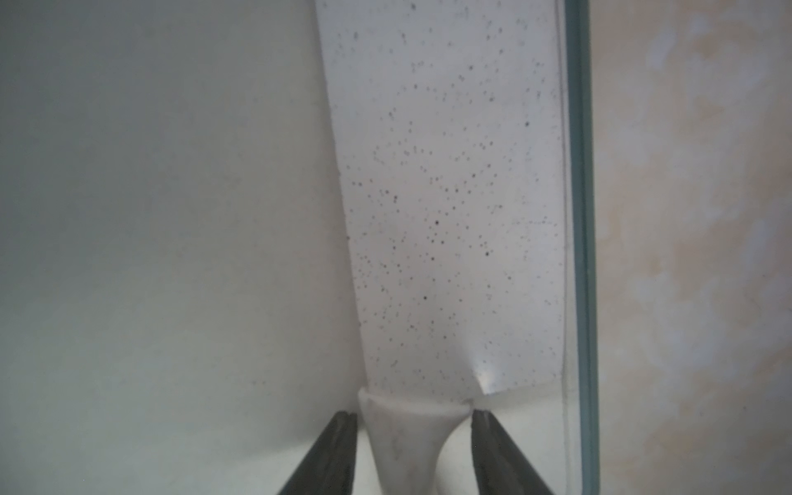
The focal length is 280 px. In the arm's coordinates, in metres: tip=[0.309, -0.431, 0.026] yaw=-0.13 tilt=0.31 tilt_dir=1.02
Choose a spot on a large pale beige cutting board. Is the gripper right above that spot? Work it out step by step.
Large pale beige cutting board: at (172, 215)
Going straight down, the gripper lands at: (399, 408)
Error right in the image ≈ -0.065 m
Error up in the image ≈ 0.062 m
Image right, in the arm's axes = (cos(yaw), sin(yaw)) = (cos(-0.13), sin(-0.13)) = (0.992, -0.130)
Image up, in the arm's axes = (-sin(yaw), cos(yaw)) = (0.130, 0.992)
Move = error right * image right + error up * image up = -0.065 * (0.992, -0.130) + 0.062 * (0.130, 0.992) = (-0.056, 0.070) m
Target = tip + move = (0.309, -0.431) + (-0.056, 0.070) = (0.253, -0.361) m
Distance to move = sqrt((-0.056)^2 + 0.070^2) = 0.090 m
Lined up (within 0.02 m)? 0.090 >= 0.02, so no
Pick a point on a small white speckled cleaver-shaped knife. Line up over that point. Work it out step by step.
Small white speckled cleaver-shaped knife: at (450, 215)
Going straight down, the gripper lands at: (399, 408)
Error right in the image ≈ 0.016 m
Error up in the image ≈ 0.061 m
Image right, in the arm's axes = (cos(yaw), sin(yaw)) = (cos(-0.13), sin(-0.13)) = (0.992, -0.130)
Image up, in the arm's axes = (-sin(yaw), cos(yaw)) = (0.130, 0.992)
Move = error right * image right + error up * image up = 0.016 * (0.992, -0.130) + 0.061 * (0.130, 0.992) = (0.024, 0.058) m
Target = tip + move = (0.309, -0.431) + (0.024, 0.058) = (0.333, -0.373) m
Distance to move = sqrt(0.024^2 + 0.058^2) = 0.063 m
Lined up before moving (within 0.02 m)? 0.063 >= 0.02, so no
